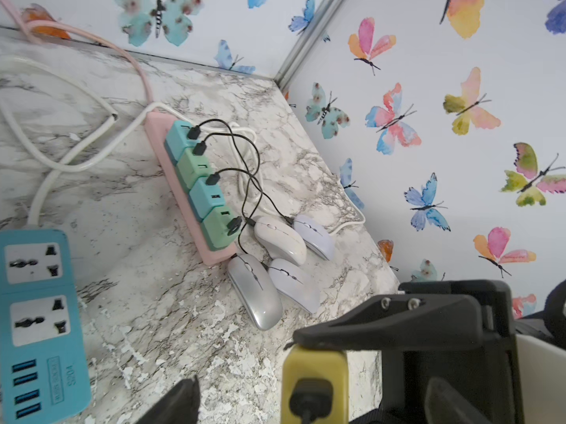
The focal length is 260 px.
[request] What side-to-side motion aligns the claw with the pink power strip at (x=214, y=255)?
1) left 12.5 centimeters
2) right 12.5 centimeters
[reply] 1
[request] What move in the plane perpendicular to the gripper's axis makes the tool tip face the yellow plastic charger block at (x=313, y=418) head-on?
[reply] Right 0.2 centimeters / down 0.5 centimeters.
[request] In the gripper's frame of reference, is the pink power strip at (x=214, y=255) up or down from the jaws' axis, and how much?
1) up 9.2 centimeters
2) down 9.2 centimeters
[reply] 2
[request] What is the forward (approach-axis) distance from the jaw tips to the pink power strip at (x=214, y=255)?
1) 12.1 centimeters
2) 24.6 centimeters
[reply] 2
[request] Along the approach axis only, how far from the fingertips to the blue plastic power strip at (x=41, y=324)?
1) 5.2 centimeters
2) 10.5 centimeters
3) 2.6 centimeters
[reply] 2
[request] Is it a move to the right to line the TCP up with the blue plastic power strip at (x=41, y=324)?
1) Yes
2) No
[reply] 2
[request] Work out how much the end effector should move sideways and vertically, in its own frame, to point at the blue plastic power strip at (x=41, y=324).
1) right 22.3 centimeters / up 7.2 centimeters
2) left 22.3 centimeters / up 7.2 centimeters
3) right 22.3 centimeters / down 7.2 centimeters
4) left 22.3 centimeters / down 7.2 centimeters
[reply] 4
